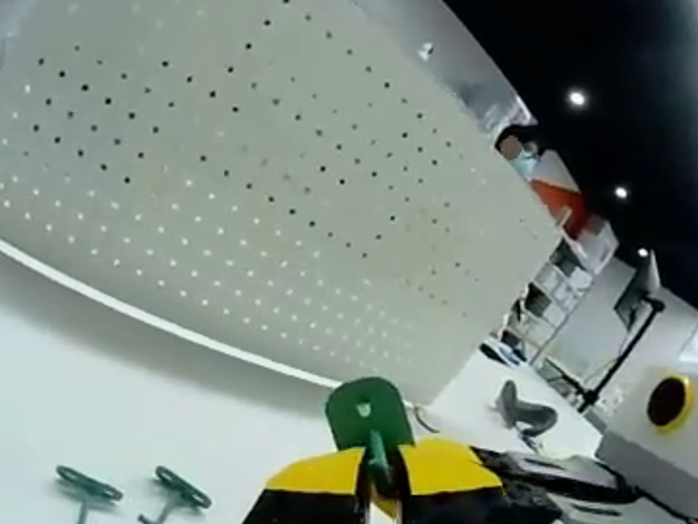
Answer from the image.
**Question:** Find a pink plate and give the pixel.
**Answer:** Not in frame

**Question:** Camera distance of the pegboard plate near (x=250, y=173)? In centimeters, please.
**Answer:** 36.4 centimeters

